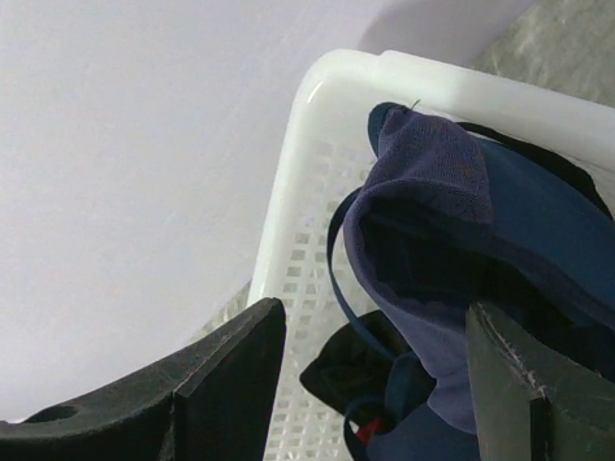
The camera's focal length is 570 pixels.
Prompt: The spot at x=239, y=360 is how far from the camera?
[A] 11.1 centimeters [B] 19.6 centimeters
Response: A

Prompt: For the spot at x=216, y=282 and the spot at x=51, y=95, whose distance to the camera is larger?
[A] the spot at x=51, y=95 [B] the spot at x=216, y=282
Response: B

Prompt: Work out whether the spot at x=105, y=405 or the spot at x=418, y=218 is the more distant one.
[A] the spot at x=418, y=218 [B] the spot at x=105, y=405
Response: A

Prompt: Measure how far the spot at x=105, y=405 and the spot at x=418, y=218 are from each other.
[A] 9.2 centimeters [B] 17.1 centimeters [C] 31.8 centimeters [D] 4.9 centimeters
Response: A

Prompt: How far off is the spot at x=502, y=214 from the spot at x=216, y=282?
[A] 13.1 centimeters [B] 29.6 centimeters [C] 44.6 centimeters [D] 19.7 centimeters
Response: C

